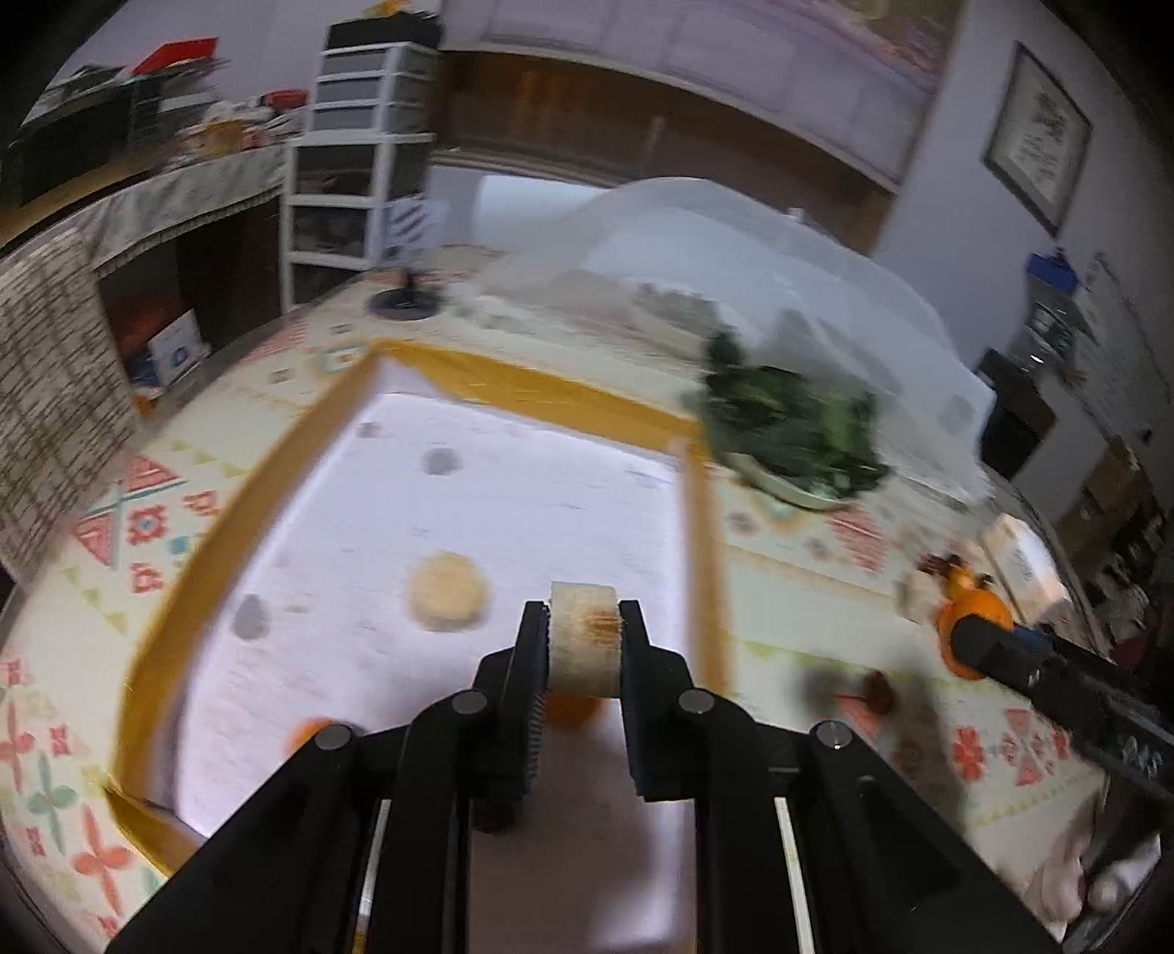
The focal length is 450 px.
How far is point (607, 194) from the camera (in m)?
0.394
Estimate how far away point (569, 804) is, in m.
0.153
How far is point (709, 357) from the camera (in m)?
0.341
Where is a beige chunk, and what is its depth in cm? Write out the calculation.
Position in the image: (446, 588)
Edge pixels: (447, 552), (447, 630)
Apparent size = 630 − 552 = 78 px
Actual size ≈ 3.4 cm
Distance = focal length × actual size / apparent size = 450 × 3.4 / 78 = 19.6 cm
